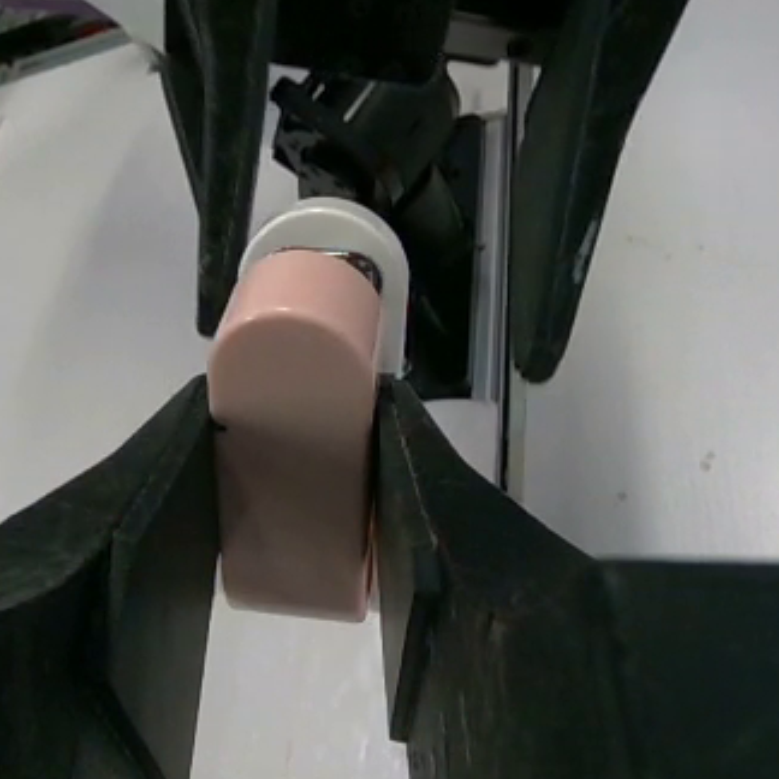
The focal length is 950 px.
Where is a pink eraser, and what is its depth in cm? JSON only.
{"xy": [292, 361], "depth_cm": 11.9}
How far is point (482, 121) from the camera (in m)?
0.594
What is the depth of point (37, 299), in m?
0.697
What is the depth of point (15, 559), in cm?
7.7
